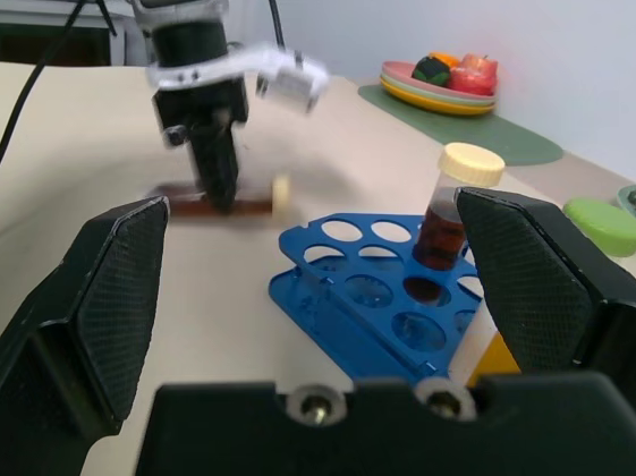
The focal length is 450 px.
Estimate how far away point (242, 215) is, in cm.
35.3
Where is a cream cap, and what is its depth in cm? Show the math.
Position in the image: (468, 163)
Opposite edges: (442, 155), (501, 174)
Span in pixels = sqrt((501 - 442)**2 + (174 - 155)**2) = 62 px
Actual span ~ 3.0 cm
Distance = focal length * actual span / span in pixels = 450 * 3.0 / 62 = 21.8 cm
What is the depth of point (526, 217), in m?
0.077
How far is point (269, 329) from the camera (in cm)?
26.1
